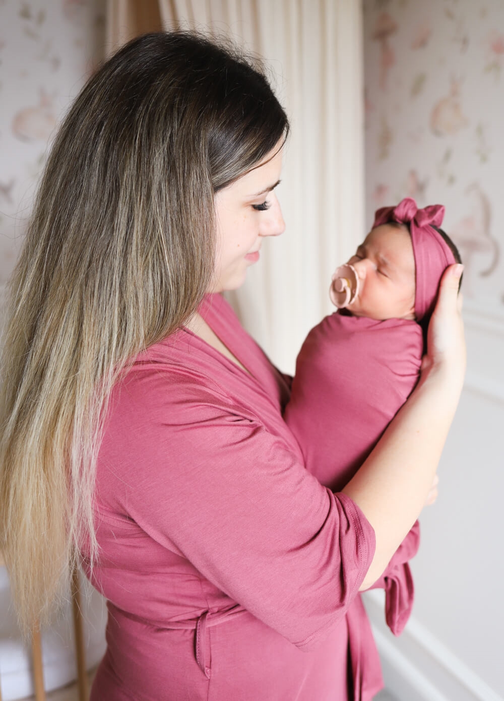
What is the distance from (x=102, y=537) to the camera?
767 mm

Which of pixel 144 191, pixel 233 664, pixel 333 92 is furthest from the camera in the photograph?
pixel 333 92

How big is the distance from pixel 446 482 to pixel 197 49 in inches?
52.4

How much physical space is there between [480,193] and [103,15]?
50.4 inches

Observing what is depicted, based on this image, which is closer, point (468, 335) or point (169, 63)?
point (169, 63)

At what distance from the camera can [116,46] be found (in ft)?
4.48

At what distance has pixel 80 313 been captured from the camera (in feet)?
2.41

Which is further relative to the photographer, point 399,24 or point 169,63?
point 399,24

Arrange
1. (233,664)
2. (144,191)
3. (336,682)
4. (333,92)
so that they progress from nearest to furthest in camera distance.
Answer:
(144,191) < (233,664) < (336,682) < (333,92)

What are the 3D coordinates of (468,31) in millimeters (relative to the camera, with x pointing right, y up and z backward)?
(523, 770, -1462)

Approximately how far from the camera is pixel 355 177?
1590 millimetres

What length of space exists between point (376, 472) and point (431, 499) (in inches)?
9.1

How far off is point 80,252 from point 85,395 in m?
0.17

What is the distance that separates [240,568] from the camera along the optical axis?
2.24 ft

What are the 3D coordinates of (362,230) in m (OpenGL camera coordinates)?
(0.32, 0.34, -1.73)

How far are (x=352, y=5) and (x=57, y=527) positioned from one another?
1363 mm

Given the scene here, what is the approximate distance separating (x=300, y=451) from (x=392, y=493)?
0.74ft

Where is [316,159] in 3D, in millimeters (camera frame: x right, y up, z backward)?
(165, 487, -1544)

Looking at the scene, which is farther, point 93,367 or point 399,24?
point 399,24

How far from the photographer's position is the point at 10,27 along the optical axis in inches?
70.6

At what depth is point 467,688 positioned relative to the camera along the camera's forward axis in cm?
166

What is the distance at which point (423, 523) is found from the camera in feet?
5.92

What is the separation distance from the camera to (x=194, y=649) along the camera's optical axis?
2.69 ft
